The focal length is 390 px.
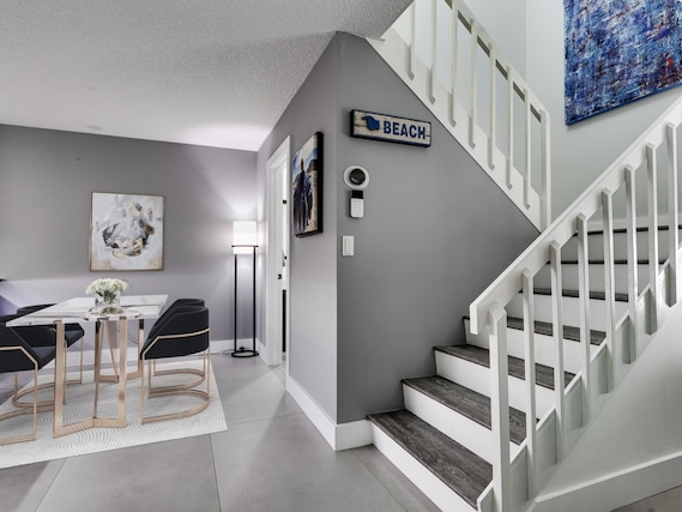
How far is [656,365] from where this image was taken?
6.04 feet

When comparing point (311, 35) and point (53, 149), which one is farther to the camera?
point (53, 149)

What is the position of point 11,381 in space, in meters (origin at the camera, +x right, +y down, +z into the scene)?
(-3.02, 1.15, 3.51)

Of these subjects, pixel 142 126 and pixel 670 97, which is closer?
pixel 670 97

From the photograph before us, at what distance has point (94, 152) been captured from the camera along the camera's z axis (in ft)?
14.3

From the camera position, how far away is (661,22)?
3002 millimetres

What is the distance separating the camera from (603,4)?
342 cm

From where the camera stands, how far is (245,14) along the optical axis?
2294 millimetres

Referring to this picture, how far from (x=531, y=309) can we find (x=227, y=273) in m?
4.00

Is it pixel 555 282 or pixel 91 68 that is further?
pixel 91 68

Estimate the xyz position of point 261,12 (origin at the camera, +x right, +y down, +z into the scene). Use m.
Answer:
(-0.46, -1.42, 2.28)

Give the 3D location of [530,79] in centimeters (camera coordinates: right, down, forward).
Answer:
(204, -190, 426)

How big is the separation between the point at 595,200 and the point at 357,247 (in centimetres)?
125

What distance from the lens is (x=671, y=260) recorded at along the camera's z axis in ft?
6.19

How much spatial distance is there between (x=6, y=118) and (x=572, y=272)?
5.27 metres

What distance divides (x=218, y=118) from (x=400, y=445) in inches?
132

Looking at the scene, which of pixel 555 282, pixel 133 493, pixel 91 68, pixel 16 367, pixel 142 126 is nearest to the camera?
pixel 555 282

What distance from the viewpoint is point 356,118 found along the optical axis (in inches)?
95.0

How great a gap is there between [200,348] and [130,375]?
1.29 meters

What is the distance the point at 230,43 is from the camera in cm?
259

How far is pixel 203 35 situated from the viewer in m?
2.49

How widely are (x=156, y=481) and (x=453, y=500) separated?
4.86 ft

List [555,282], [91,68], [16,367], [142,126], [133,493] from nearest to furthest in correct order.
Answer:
[555,282] < [133,493] < [16,367] < [91,68] < [142,126]
